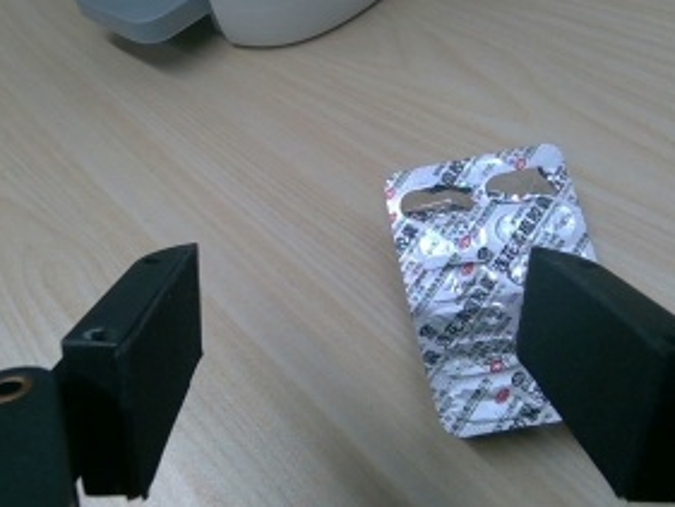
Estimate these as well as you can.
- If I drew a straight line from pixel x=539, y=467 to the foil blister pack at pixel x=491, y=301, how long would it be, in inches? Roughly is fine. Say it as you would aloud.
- Two inches
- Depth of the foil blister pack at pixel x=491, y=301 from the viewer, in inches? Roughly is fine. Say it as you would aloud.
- Six inches
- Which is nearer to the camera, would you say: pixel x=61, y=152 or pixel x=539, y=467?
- Pixel x=539, y=467
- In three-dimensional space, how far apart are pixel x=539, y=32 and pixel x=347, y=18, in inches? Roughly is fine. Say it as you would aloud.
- Three inches
